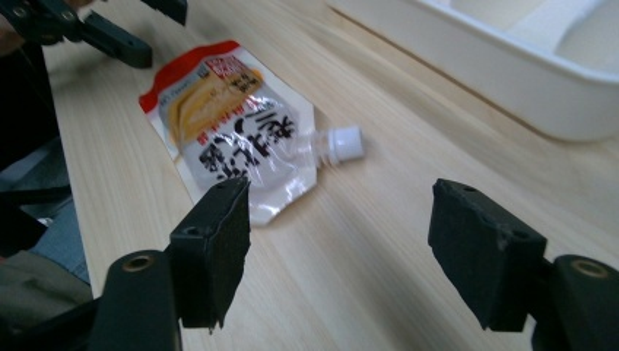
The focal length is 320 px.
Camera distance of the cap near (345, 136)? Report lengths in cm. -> Close to 17.2 cm.
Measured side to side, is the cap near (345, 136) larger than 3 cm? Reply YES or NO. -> NO
